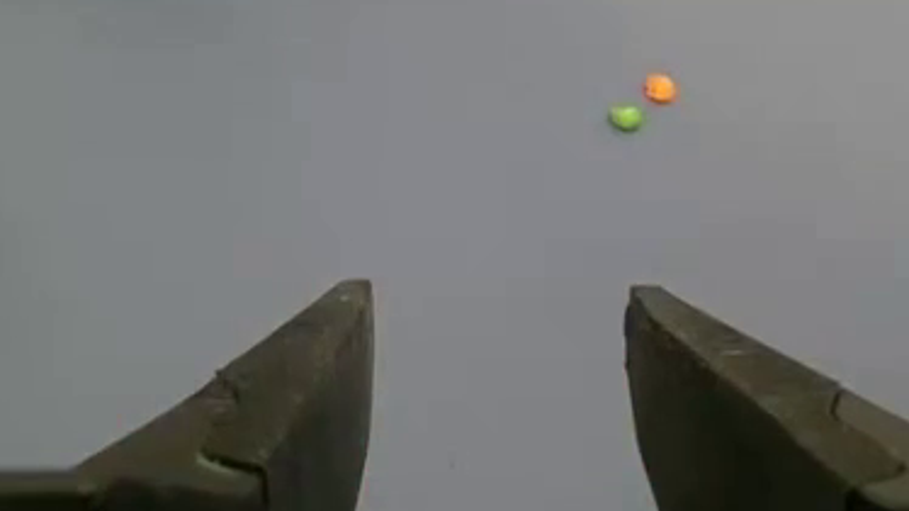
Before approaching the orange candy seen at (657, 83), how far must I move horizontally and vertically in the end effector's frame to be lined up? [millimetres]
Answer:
106 to the right; 44 down
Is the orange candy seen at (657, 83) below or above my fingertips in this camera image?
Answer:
above
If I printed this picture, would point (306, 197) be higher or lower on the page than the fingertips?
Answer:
higher
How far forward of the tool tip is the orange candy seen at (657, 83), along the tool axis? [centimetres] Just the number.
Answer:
30.6
